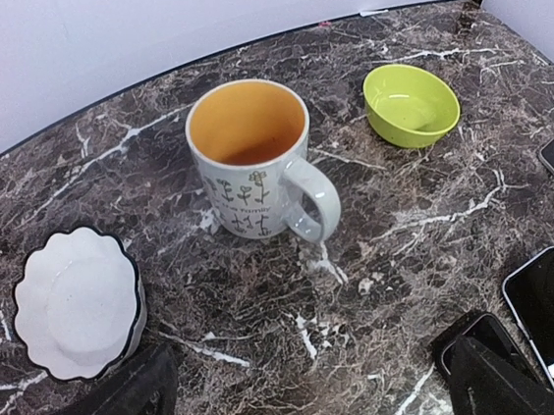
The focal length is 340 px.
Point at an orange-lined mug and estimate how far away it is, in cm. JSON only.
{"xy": [248, 127], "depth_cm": 28.1}
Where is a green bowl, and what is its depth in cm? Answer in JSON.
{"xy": [414, 107], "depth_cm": 39.5}
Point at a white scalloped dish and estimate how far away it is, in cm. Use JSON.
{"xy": [80, 293], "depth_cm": 25.6}
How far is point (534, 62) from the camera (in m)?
0.521
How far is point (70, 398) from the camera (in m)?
0.211
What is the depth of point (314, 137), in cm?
37.9
